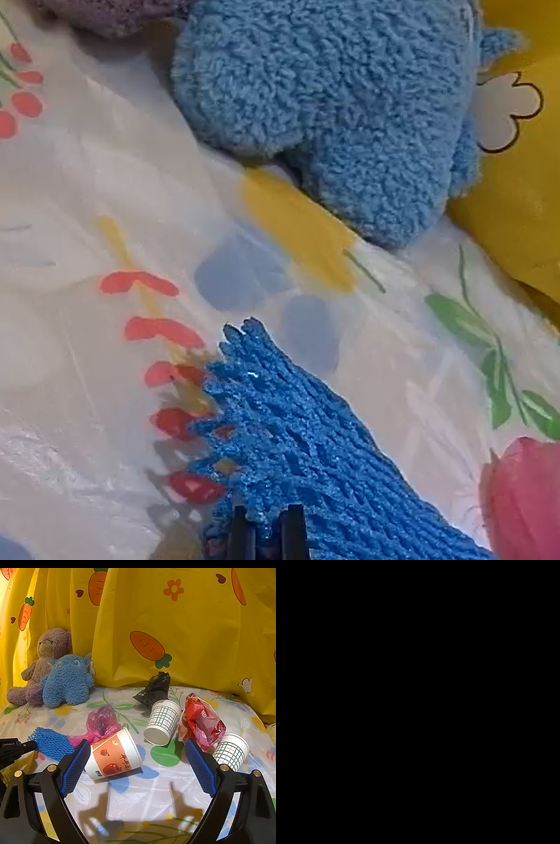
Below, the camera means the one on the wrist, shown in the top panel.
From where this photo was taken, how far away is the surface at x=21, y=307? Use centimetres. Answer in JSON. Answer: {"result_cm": 14.0}
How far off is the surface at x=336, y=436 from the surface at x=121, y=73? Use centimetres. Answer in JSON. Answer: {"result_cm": 18.6}
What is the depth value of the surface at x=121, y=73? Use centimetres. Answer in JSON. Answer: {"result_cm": 24.3}
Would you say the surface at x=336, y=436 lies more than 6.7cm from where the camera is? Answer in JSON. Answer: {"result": true}
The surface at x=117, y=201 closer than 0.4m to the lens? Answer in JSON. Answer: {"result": true}
